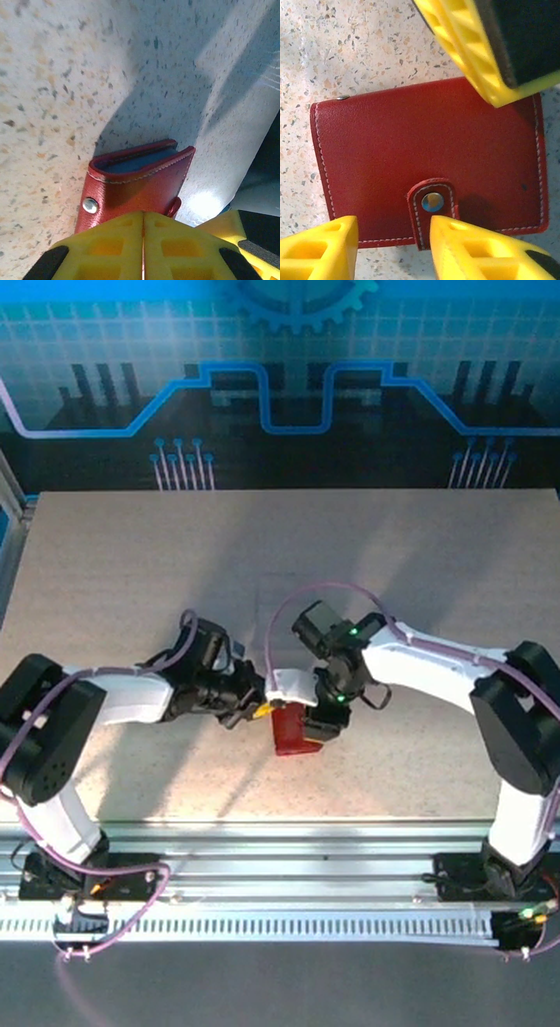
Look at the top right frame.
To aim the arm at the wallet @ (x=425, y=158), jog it 14 mm to the right and 20 mm up.
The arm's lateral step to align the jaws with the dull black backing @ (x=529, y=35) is 25 mm to the right.
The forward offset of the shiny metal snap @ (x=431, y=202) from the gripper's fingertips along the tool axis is 13 mm.
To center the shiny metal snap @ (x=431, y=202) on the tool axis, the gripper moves 17 mm to the right and 2 mm up.
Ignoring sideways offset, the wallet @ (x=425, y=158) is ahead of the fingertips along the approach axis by 22 mm.
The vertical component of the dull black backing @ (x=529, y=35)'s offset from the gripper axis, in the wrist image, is 71 mm up.
